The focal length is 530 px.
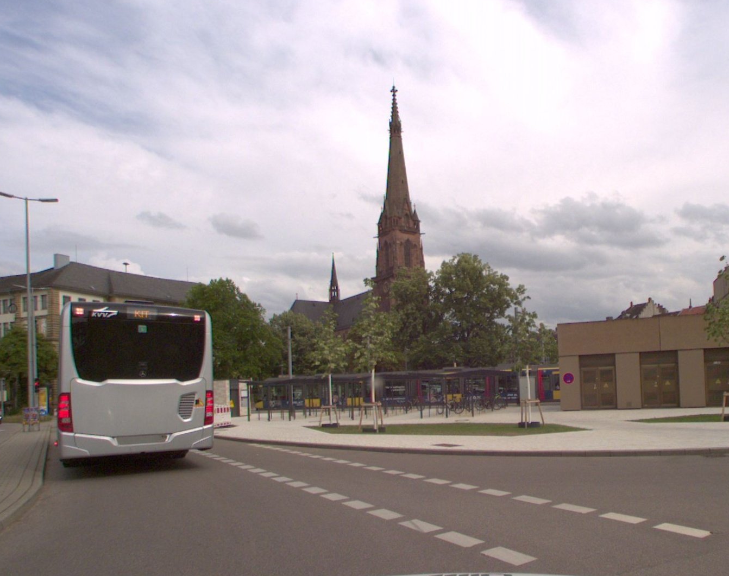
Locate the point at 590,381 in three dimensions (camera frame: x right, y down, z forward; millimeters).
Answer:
(11699, 4687, 25420)

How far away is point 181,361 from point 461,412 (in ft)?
80.2

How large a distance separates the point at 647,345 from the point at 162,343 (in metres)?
22.3

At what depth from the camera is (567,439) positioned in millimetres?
12880

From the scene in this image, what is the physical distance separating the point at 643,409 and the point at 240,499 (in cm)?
2208

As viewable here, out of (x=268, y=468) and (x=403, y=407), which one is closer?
(x=268, y=468)

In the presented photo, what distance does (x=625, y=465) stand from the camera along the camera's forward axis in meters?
8.18

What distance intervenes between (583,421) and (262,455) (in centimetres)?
1377

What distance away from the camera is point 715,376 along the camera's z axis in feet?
74.5

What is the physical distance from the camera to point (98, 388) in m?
10.1

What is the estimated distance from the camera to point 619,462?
28.5ft

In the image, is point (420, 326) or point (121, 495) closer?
point (121, 495)

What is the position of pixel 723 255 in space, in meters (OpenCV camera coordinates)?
(12.74, -1.27, 17.18)

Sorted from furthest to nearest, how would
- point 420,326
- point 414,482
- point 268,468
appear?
point 420,326 > point 268,468 > point 414,482

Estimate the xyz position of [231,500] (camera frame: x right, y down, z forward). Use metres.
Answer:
(-1.77, 2.86, 7.27)

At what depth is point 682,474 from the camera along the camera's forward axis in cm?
698

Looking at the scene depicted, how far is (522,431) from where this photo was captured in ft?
55.8

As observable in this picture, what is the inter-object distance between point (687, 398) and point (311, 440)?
1853cm

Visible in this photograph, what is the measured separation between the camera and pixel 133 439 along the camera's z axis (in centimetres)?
1019

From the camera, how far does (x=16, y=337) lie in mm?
81699

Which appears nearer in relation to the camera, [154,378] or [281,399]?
[154,378]

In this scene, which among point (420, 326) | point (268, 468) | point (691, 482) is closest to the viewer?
point (691, 482)

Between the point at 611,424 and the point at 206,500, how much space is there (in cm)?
1505
